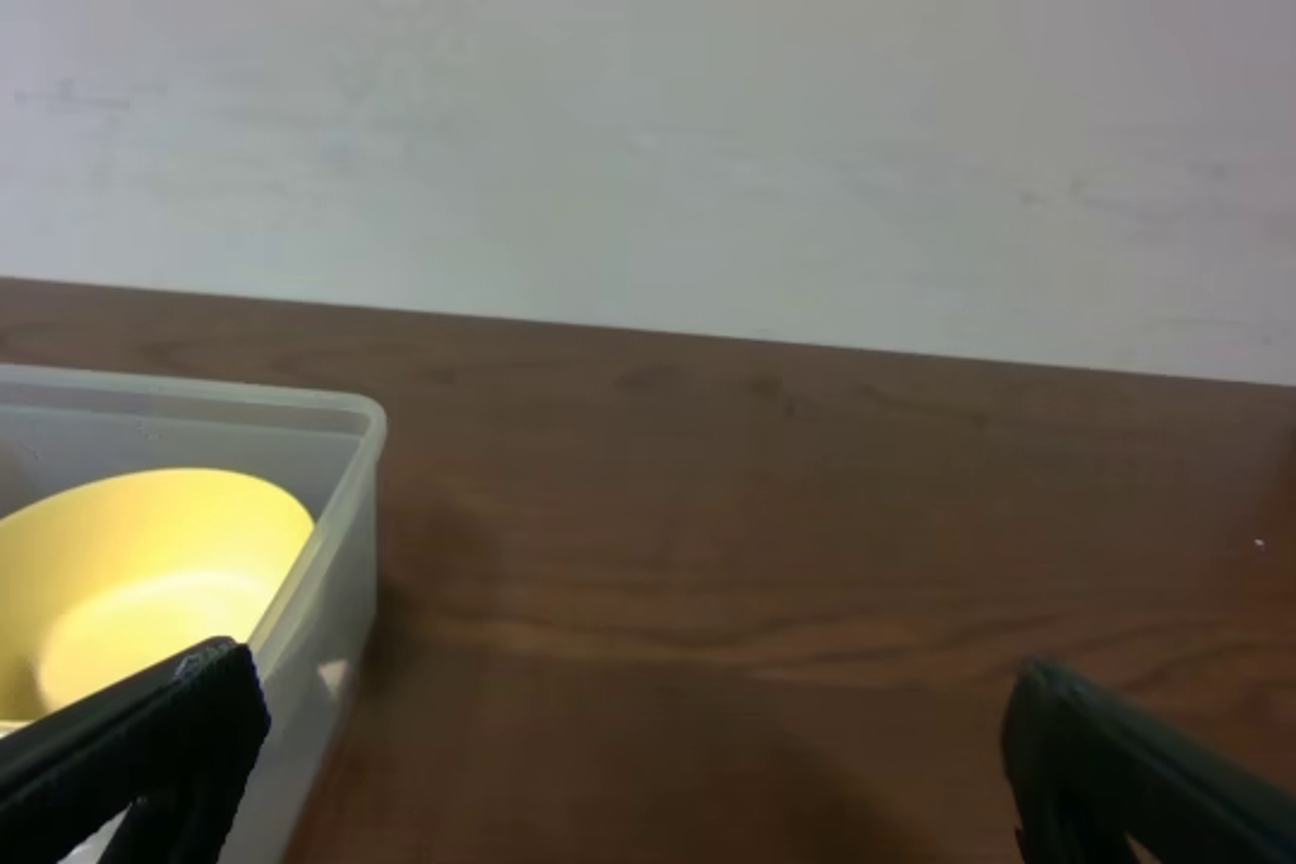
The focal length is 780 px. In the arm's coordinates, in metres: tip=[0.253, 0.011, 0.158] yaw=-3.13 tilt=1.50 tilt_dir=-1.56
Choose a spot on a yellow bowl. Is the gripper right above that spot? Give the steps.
Yellow bowl: at (102, 577)
Where the gripper would land: below the image
Gap right in the image ~ -0.187 m
Gap up in the image ~ 0.154 m
Image right, in the arm's axes = (cos(yaw), sin(yaw)) = (cos(-3.13), sin(-3.13)) = (-1.000, -0.012)
Image up, in the arm's axes = (-sin(yaw), cos(yaw)) = (0.012, -1.000)
Move = gap right * image right + gap up * image up = -0.187 * (-1.000, -0.012) + 0.154 * (0.012, -1.000) = (0.189, -0.152) m
Goal = tip + move = (0.253, 0.011) + (0.189, -0.152) = (0.442, -0.141) m
Length of the move = sqrt(0.189**2 + (-0.152)**2) = 0.243 m
Lined up (within 0.02 m)? 0.243 >= 0.02, so no
